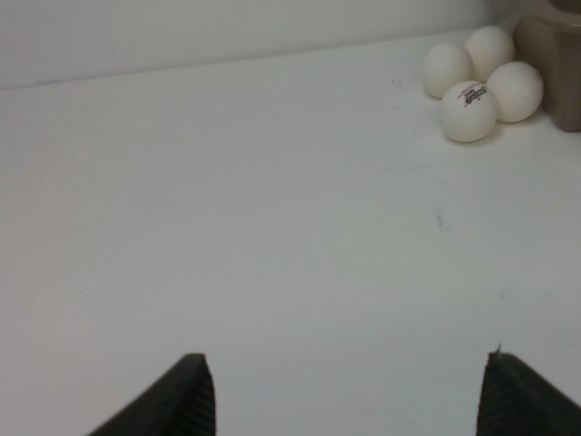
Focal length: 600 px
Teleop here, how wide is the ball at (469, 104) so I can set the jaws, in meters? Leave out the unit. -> 0.037
